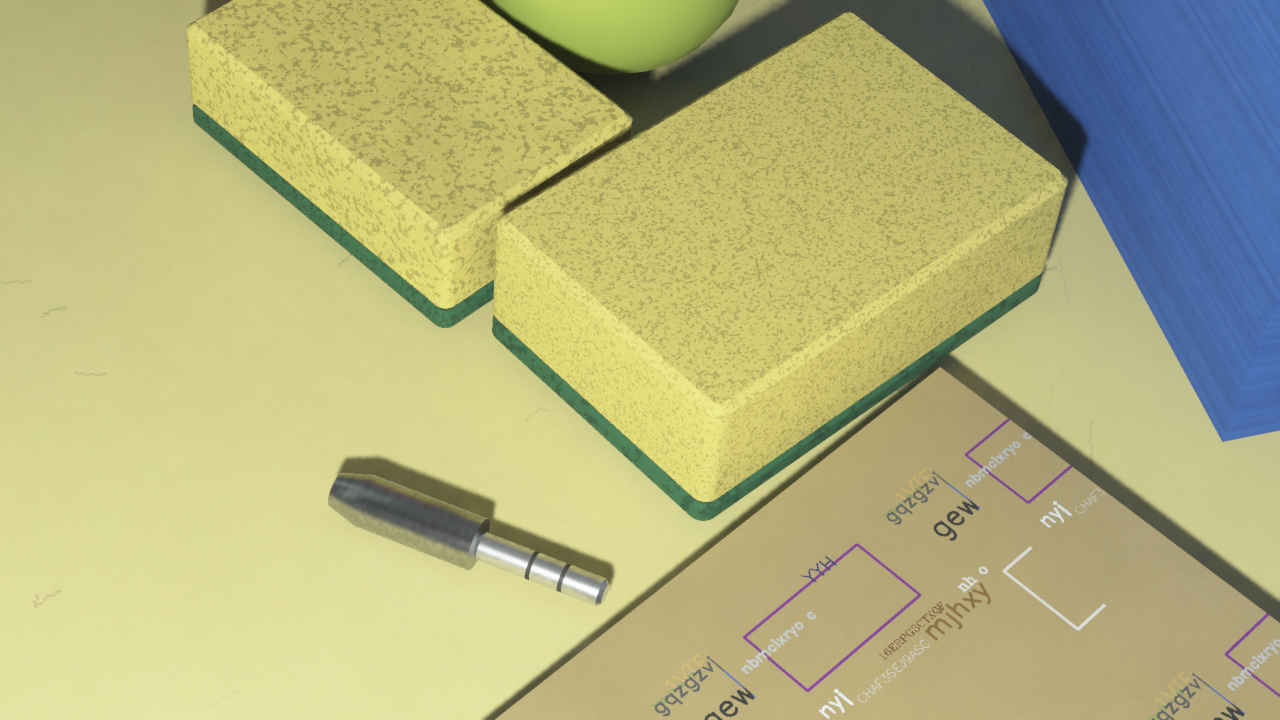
Prompt: Does the plug at pixel x=452, y=534 or the point at x=782, y=39 sit farther from the camera? Answer in a sentence.
Response: The point at x=782, y=39 is more distant.

Prompt: From this vantage point, how far off is the point at x=693, y=343? Tell me briefly.
Response: 575 mm from the camera.

Prompt: depth of the point at x=872, y=381
Tell me briefly.
Response: Roughly 608 mm from the viewpoint.

